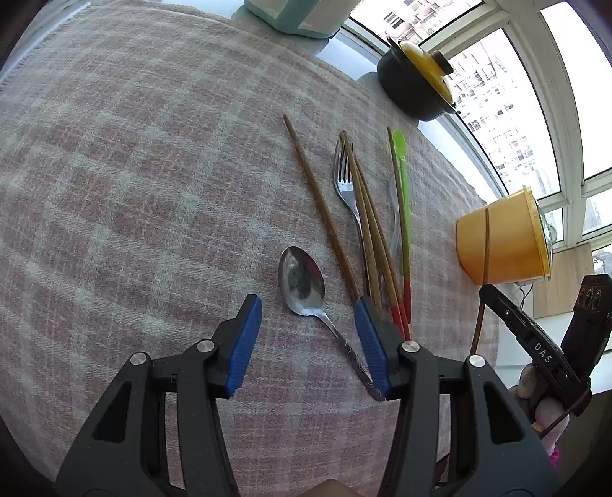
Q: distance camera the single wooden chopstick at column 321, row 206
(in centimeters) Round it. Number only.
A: 18
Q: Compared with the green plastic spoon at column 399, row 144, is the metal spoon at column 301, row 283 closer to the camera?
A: yes
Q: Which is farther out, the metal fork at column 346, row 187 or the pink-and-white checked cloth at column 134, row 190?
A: metal fork
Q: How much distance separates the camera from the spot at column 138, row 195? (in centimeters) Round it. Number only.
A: 12
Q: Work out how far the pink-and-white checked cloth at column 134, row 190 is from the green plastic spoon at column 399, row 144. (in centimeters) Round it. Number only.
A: 27
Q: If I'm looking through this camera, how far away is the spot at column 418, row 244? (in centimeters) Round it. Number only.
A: 25
